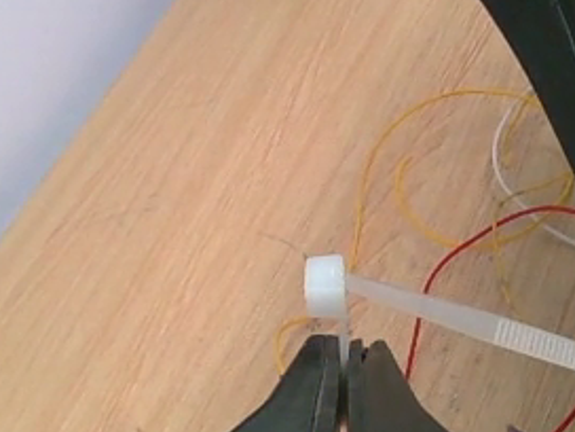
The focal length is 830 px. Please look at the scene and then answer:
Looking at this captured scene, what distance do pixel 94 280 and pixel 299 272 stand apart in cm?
16.7

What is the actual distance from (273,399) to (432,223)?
0.286 m

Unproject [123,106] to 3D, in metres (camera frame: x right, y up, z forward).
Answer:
(-0.130, 0.086, 0.679)

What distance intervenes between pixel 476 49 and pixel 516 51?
1.044 ft

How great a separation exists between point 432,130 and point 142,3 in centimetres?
46.7

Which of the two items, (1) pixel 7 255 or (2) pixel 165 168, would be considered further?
(1) pixel 7 255

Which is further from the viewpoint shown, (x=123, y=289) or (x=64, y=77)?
(x=64, y=77)

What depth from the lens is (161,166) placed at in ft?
1.894

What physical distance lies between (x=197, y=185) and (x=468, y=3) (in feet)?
0.656

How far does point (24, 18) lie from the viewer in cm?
72.1

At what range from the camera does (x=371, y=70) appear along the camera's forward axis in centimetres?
50.7

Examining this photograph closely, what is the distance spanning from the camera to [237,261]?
1.490ft

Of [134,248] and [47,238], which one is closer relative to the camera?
[134,248]

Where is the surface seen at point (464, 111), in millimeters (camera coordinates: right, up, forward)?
(92, 54, 429)

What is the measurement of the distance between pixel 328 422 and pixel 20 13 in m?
0.688

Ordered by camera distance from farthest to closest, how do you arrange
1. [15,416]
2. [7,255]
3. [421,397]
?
[7,255]
[15,416]
[421,397]

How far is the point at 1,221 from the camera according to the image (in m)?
0.699

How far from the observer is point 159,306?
1.535ft

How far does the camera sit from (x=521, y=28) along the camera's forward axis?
0.152 m

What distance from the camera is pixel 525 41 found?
0.499ft

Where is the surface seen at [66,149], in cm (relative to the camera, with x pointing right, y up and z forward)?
(-17.7, 5.3, 68.5)

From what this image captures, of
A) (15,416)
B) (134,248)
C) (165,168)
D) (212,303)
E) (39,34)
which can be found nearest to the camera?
(212,303)

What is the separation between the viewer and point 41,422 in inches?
18.00
